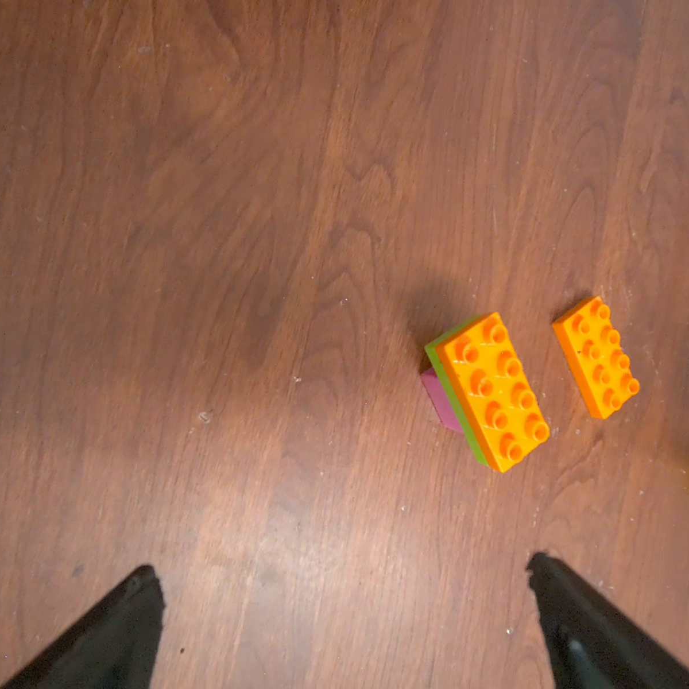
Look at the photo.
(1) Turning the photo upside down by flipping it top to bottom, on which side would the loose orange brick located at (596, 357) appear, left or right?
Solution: Right.
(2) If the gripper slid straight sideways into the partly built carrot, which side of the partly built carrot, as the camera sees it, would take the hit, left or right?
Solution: Left.
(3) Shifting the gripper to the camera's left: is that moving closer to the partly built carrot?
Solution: No.
